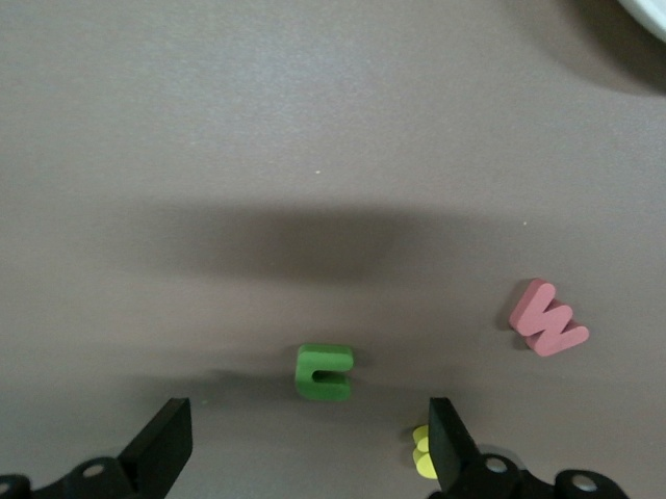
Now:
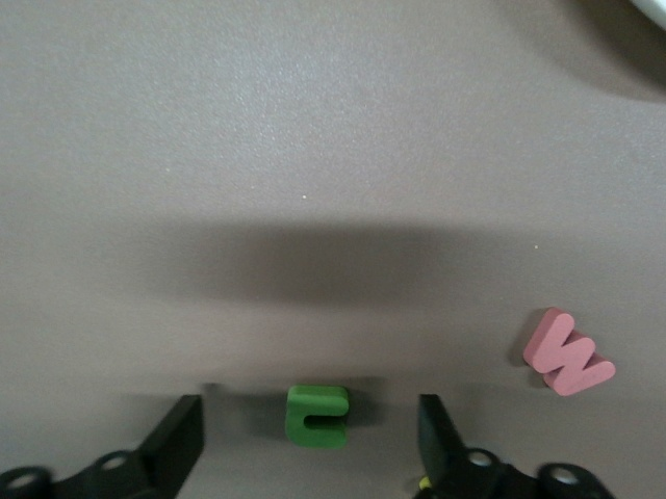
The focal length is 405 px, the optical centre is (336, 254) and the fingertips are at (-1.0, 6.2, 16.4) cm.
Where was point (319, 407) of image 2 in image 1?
[327, 364]
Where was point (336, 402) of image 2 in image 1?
[342, 360]
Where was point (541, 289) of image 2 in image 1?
[527, 262]
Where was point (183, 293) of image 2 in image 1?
[189, 270]
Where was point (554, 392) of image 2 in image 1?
[535, 353]
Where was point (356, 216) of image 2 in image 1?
[364, 191]
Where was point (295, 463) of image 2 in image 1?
[302, 414]
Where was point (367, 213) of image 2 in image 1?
[375, 188]
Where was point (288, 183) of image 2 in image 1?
[303, 159]
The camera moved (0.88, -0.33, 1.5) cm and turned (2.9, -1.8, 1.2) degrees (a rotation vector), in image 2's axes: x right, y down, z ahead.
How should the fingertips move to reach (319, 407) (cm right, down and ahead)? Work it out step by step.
Same point in image 1: (327, 364)
Lens distortion: small
Without the rotation = (327, 364) rotated by (-2.9, 1.8, -1.2) degrees = (342, 386)
Shift in x = 342 - 319 = 23 px
Pixels from centre = 342 - 336 = 6 px
Depth = (focal length * move right - pixels from centre * move ahead) / shift = (405 * 0.88 - 6 * 1.5) / 23 = (356.4 - 9) / 23 = 347.4 / 23 = 15.1 cm
Right of the camera = (x - centre x) * depth / focal length = (319 - 336) * 15.1 / 405 = -0.6 cm
Down from the camera = (y - centre y) * depth / focal length = (407 - 254) * 15.1 / 405 = 5.7 cm
From the fingertips = (right, down, depth) - fingertips = (-0.6, 5.7, 15.1) - (-1.0, 6.2, 16.4) = (0.4, -0.5, -1.3) cm
Is that point where the fingertips would close? yes
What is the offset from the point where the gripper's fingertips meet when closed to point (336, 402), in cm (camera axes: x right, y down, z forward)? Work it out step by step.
Same point in image 1: (342, 360)
Lens distortion: small
Without the rotation = (342, 360) rotated by (-2.9, 1.8, -1.2) degrees = (357, 382)
Shift in x = 357 - 336 = 21 px
Pixels from centre = 357 - 336 = 21 px
Depth = (focal length * move right - pixels from centre * move ahead) / shift = (405 * 0.88 - 21 * 1.5) / 21 = (356.4 - 31.5) / 21 = 324.9 / 21 = 15.5 cm
Right of the camera = (x - centre x) * depth / focal length = (336 - 336) * 15.5 / 405 = 0.0 cm
Down from the camera = (y - centre y) * depth / focal length = (402 - 254) * 15.5 / 405 = 5.7 cm
From the fingertips = (right, down, depth) - fingertips = (0.0, 5.7, 15.5) - (-1.0, 6.2, 16.4) = (1.0, -0.5, -0.9) cm
Is that point where the fingertips would close? yes
